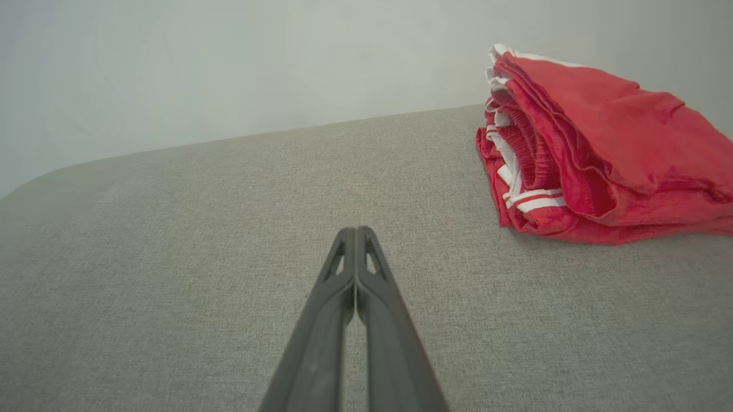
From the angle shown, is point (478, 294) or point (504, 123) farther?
point (504, 123)

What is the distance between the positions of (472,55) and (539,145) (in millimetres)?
464

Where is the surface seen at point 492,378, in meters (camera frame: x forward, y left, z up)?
(0.154, -0.069, -0.094)

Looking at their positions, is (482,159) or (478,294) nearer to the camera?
(478,294)

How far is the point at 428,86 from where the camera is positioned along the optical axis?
2.042 ft

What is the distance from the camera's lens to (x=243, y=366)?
0.580 feet

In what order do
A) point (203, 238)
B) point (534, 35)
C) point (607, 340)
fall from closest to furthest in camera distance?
point (607, 340), point (203, 238), point (534, 35)

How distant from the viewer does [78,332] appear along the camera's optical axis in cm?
21.0

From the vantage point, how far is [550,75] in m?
0.23

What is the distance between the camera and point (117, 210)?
0.33 meters

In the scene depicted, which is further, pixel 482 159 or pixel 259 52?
pixel 259 52

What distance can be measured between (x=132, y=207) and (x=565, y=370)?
1.377ft

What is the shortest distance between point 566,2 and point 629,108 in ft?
1.51

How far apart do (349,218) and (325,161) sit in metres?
0.11

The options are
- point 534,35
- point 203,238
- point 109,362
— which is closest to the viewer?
point 109,362

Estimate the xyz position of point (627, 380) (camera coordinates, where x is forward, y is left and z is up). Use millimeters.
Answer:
(143, -137, -91)

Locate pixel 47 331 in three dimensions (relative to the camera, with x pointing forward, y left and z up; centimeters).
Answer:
(21.3, 25.3, -9.9)

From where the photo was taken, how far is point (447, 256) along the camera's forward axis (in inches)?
8.50

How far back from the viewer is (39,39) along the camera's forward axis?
0.58 m

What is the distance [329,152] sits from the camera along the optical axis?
36.7 cm

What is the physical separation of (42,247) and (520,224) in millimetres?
463

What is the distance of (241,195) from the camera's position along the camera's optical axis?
31.1 centimetres

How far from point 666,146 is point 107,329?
1.418 feet
